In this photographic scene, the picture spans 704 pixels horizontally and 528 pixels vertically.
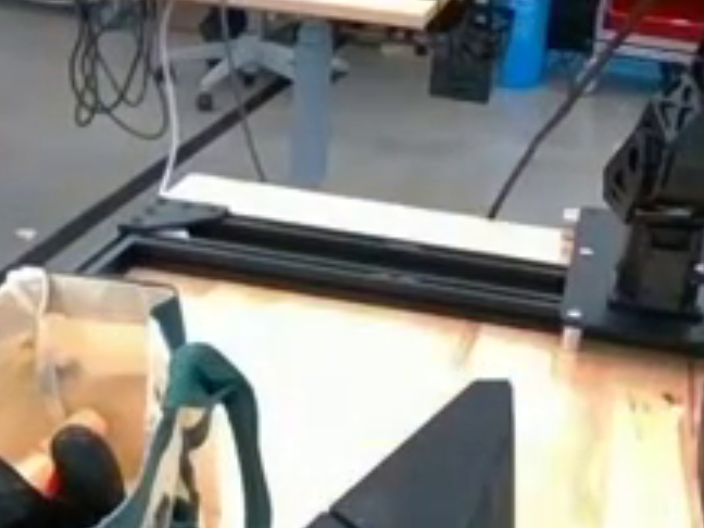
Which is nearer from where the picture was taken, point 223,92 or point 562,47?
point 223,92

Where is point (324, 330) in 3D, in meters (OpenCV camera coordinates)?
(-0.015, 0.043, 0.693)

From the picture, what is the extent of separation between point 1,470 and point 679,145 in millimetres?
424

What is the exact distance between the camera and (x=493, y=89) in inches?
156.72

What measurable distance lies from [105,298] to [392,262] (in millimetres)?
355

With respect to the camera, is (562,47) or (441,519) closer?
(441,519)

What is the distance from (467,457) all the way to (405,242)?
0.700 meters

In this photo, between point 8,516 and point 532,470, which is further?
point 532,470

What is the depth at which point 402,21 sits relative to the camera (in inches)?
77.70

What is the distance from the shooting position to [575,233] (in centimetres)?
79.1

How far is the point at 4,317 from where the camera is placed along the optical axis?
0.423 m

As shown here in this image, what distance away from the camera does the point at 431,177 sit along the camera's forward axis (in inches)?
125.41

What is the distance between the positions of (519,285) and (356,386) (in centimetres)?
16.5

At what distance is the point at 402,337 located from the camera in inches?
27.24

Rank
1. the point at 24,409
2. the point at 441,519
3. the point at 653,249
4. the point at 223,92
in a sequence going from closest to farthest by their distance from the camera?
the point at 441,519, the point at 24,409, the point at 653,249, the point at 223,92

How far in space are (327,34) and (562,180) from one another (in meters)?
1.312

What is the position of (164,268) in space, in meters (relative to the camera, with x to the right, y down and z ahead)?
(-0.127, 0.003, 0.763)

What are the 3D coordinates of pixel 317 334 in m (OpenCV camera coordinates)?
(-0.019, 0.045, 0.688)

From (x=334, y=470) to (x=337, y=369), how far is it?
0.103 m

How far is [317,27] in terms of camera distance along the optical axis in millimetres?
2173

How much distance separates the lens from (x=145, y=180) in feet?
10.392

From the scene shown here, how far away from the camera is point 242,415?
38.0 centimetres

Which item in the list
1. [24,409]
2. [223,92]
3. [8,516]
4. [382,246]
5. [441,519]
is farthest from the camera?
[223,92]
